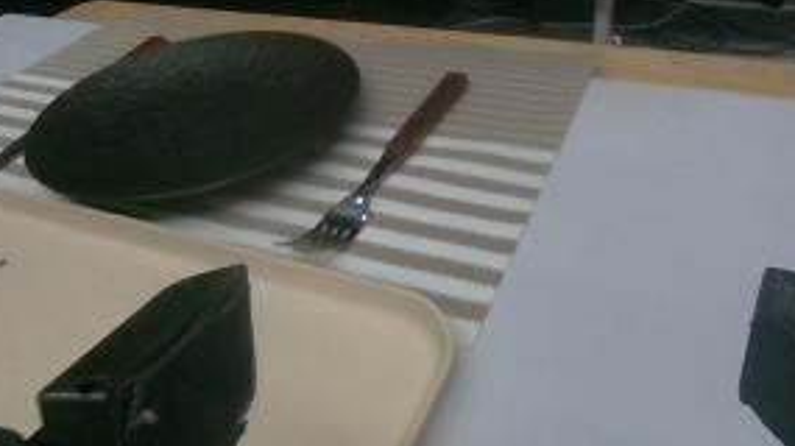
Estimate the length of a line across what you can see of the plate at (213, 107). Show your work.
Actual size: about 20.4 cm
Opposite edges: (25, 158), (358, 75)
Size in pixels = sqrt((358 - 25)^2 + (158 - 75)^2) = 343 px
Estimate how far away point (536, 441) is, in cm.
22.1
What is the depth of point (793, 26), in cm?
179.8
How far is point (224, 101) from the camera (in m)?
0.415
